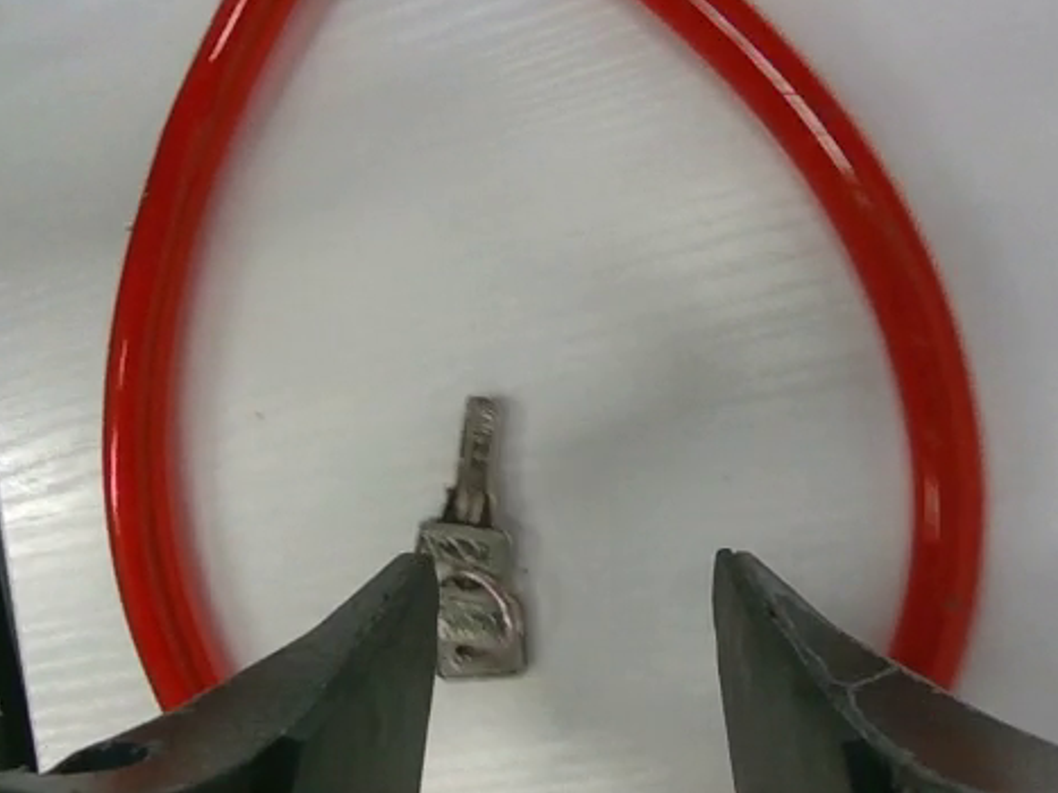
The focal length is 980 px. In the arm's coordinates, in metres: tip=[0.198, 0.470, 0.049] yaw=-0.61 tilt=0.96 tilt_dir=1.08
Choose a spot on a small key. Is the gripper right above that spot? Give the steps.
Small key: pixel (461, 538)
Going straight down, the gripper lands at: (612, 561)
Offset right in the image ≈ -0.029 m
Offset up in the image ≈ 0.004 m
Image right, in the arm's axes = (cos(yaw), sin(yaw)) = (cos(-0.61), sin(-0.61)) = (0.820, -0.573)
Image up, in the arm's axes = (-sin(yaw), cos(yaw)) = (0.573, 0.820)
Move = offset right × image right + offset up × image up = -0.029 × (0.820, -0.573) + 0.004 × (0.573, 0.820) = (-0.021, 0.020) m
Target = tip + move = (0.198, 0.470) + (-0.021, 0.020) = (0.177, 0.490) m
Length of the move = √((-0.021)² + 0.020²) = 0.029 m
Lined up (within 0.02 m)? 0.029 ≥ 0.02, so no
